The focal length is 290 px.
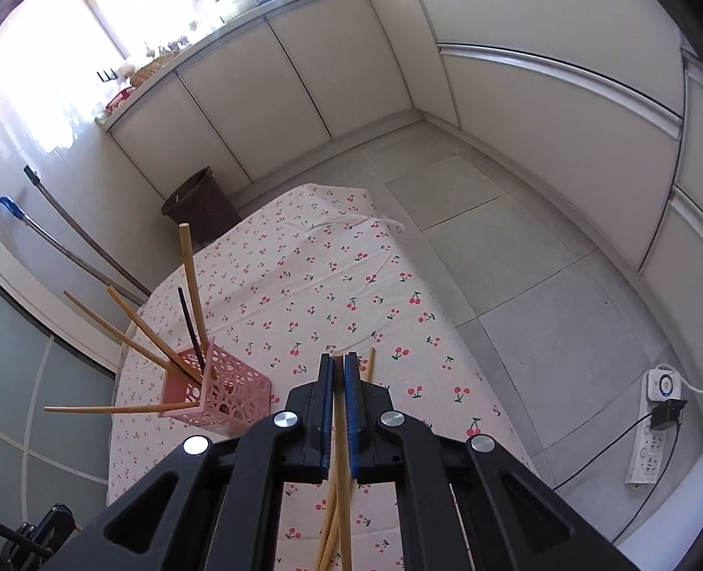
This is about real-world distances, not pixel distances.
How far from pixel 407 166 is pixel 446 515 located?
3.456 feet

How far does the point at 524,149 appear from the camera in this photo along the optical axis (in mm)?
572

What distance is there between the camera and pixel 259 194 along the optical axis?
1239 millimetres

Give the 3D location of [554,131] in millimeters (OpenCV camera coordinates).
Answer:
(428, -325, 426)

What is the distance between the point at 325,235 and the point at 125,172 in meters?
1.068

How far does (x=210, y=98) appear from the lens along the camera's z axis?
0.859 meters

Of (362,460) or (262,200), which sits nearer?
(362,460)

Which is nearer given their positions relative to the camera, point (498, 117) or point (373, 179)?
point (498, 117)

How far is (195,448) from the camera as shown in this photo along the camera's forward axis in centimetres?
5.9

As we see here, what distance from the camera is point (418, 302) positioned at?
309 millimetres

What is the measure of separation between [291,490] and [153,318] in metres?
0.491

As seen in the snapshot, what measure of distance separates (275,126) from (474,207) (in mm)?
842

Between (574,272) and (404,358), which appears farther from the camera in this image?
(574,272)

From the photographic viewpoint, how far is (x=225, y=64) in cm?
77.6

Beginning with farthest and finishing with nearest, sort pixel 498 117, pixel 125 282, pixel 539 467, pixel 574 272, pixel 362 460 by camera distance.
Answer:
pixel 125 282 → pixel 498 117 → pixel 574 272 → pixel 539 467 → pixel 362 460

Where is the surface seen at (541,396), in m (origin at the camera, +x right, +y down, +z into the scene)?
(0.335, 0.190, 0.398)

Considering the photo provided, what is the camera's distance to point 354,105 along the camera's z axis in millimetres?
1048

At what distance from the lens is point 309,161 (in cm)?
119.5

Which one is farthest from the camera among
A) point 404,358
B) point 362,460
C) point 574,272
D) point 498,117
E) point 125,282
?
point 125,282

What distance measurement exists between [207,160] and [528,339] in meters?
1.282

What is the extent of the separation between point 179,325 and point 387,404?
0.485 metres

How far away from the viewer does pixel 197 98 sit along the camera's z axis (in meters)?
0.840

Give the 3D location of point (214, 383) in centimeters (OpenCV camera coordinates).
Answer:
(-12.2, 8.7, 22.6)
